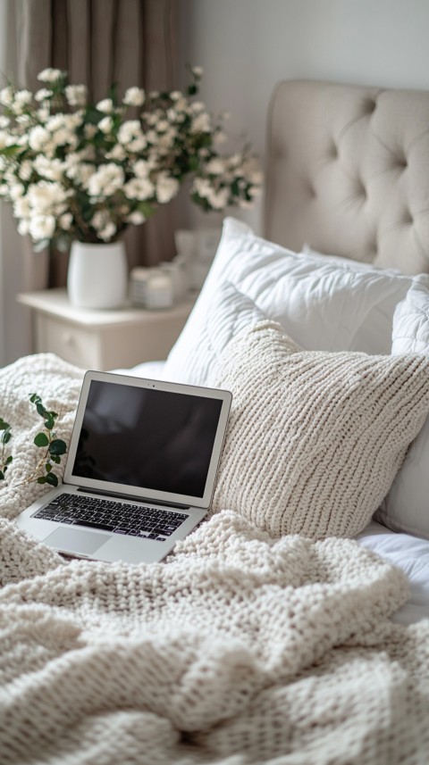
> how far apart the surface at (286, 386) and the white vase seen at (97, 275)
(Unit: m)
Around 1.301 m, point to point.
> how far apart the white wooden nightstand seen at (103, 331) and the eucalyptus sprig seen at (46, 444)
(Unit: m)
Around 1.112 m, point to point.
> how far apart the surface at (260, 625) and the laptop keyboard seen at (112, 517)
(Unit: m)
Around 0.519 m, point to point.
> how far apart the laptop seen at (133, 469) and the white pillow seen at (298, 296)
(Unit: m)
Around 0.617 m, point to point.
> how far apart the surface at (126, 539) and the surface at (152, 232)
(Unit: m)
Around 1.904 m, point to point.
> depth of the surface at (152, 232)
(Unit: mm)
Maybe 4280 mm.
